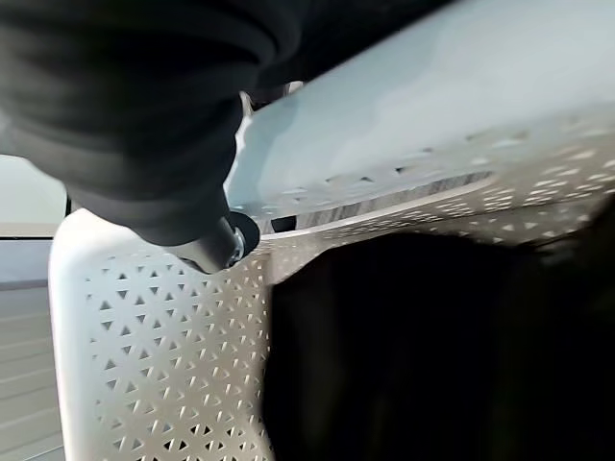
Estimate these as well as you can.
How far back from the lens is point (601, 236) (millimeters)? 158 millimeters
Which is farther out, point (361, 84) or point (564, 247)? point (564, 247)
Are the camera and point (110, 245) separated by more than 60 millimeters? yes
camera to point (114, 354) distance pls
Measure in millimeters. 165 millimeters
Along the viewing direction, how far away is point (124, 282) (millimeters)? 162 millimeters
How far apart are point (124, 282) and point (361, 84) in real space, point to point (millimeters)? 150 millimeters
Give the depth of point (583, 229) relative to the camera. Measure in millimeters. 161 millimeters
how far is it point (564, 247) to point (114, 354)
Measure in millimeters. 252 millimeters
